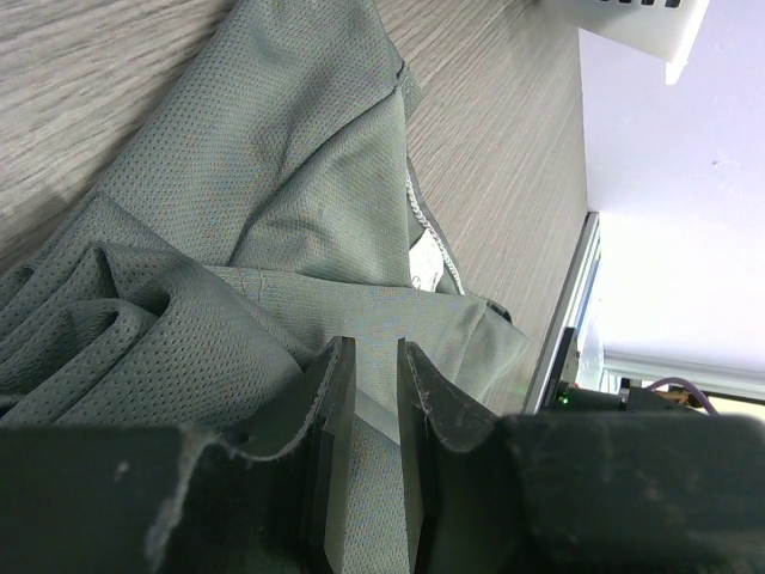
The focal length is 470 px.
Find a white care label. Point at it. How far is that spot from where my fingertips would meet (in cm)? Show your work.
Where the fingertips would meet: at (373, 347), depth ≈ 14.9 cm
White care label: at (426, 262), depth ≈ 21.9 cm
Ahead = object depth - fingertip depth = 21.9 - 14.9 = 7.0 cm
Right of the fingertips ≈ 2.3 cm
Down from the fingertips ≈ -3.1 cm
Straight-line distance = √(ahead² + right² + down²) = √(7.0² + 2.3² + (-3.1)²) = 8.0 cm
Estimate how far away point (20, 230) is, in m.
0.09
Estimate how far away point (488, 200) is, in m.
0.29
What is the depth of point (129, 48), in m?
0.10
